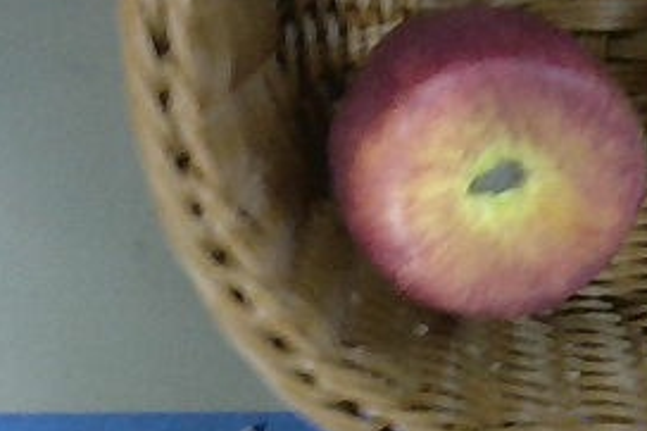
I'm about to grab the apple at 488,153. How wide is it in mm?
75 mm.

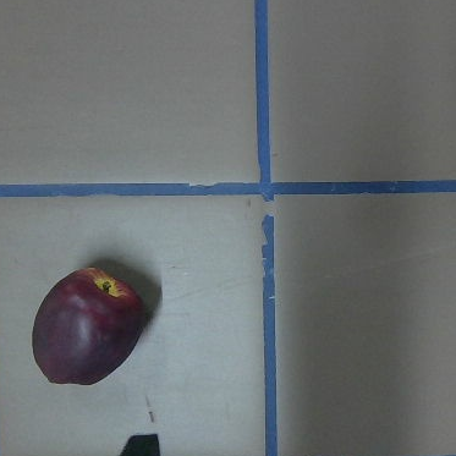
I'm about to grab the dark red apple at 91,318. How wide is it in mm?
87 mm.

